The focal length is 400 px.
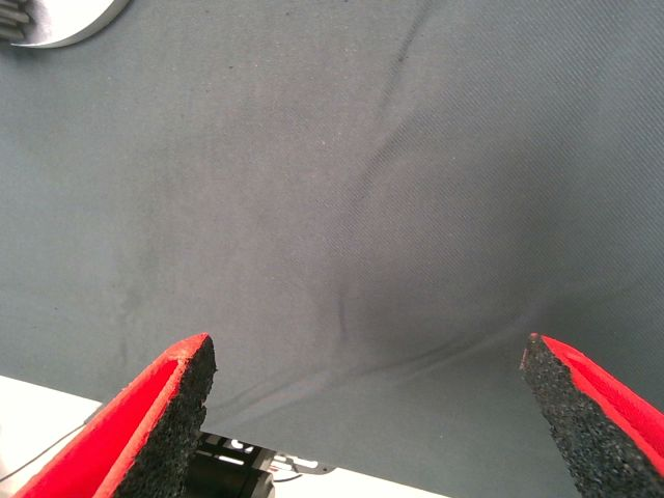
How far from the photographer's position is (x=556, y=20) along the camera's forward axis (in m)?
0.142

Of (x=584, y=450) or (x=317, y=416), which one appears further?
(x=317, y=416)

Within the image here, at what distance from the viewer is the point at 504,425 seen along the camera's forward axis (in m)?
0.196

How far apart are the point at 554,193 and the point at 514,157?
2.2cm

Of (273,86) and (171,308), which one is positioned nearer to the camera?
(273,86)

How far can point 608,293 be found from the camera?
16.8cm

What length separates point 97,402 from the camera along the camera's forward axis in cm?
23.6

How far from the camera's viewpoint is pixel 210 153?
17.8 cm

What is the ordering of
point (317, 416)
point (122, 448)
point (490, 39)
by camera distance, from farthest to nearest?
point (317, 416) > point (490, 39) > point (122, 448)

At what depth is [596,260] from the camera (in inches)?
6.50

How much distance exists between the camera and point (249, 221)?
0.609ft

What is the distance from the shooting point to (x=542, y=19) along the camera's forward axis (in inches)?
5.62

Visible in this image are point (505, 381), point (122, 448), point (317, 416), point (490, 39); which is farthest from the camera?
point (317, 416)

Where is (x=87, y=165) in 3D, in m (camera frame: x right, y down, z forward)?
(-0.118, -0.044, 0.189)

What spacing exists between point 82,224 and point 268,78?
12.1 centimetres

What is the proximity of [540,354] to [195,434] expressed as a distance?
0.078 metres

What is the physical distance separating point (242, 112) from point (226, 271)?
7.4cm

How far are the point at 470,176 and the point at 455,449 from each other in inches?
5.47

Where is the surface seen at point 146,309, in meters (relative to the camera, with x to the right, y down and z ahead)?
(-0.099, 0.028, 0.210)

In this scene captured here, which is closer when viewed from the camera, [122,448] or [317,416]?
[122,448]

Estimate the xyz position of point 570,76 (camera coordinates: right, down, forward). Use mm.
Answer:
(87, -67, 147)

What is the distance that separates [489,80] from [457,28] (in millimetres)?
23

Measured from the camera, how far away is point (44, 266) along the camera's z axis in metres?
0.212
